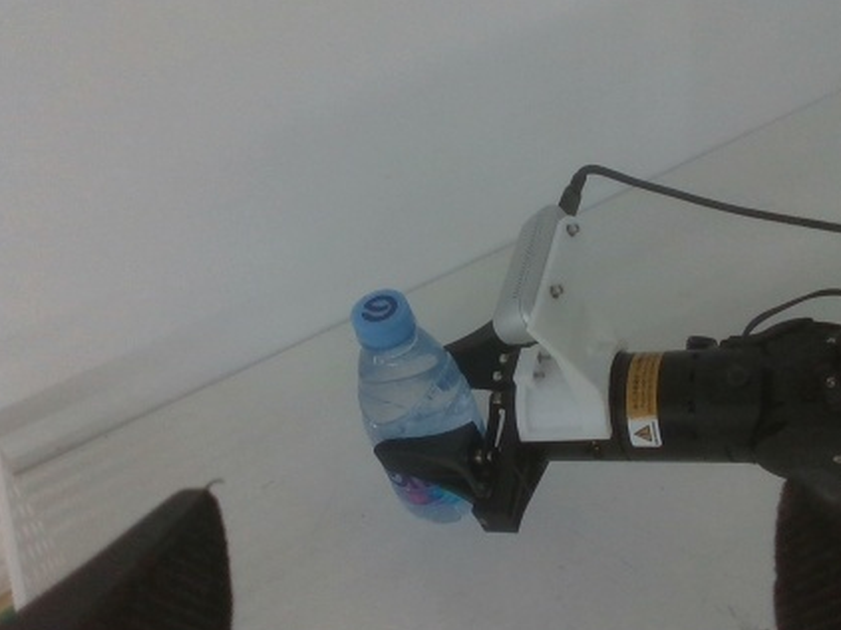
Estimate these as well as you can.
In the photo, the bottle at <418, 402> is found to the left of the gripper.
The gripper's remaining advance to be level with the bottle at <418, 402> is 32.2 cm.
